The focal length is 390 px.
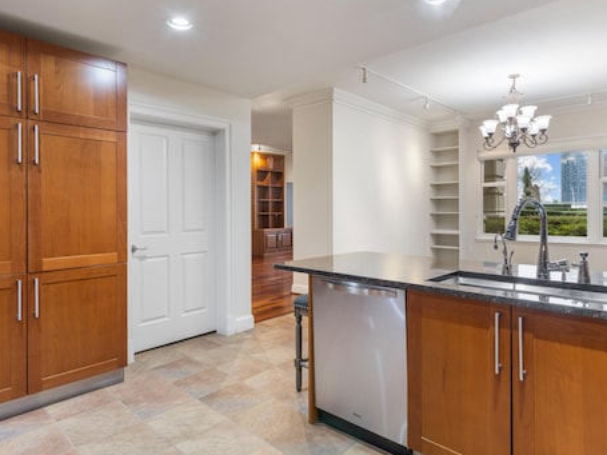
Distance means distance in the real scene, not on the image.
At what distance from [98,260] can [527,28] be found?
12.2ft

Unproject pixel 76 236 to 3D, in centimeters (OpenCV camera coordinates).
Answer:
(-151, 6, 264)

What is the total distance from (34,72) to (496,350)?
2955mm

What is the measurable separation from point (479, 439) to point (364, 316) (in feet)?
2.31

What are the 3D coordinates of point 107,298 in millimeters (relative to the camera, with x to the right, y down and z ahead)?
(-1395, 496, 2833)

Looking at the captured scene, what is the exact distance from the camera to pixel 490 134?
4.31m

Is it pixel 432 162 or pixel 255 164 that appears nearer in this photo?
pixel 432 162

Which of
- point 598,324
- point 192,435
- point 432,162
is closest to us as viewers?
point 598,324

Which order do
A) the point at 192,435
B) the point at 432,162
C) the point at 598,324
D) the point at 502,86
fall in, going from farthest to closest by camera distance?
the point at 432,162, the point at 502,86, the point at 192,435, the point at 598,324

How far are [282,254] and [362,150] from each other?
533 centimetres

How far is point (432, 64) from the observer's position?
12.8 feet

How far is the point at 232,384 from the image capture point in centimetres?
291

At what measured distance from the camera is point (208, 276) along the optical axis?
4.00 m

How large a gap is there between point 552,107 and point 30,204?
6345 millimetres

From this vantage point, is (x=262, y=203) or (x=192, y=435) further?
(x=262, y=203)

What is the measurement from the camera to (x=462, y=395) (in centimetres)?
175

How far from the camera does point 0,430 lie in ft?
7.69

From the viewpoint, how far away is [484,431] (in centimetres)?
170

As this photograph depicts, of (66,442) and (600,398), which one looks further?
(66,442)

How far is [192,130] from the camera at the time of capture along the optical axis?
3771 mm

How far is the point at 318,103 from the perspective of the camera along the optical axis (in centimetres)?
492

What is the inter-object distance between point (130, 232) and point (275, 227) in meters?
7.28

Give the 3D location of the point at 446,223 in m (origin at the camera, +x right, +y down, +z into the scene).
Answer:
(2.51, -0.09, 6.92)
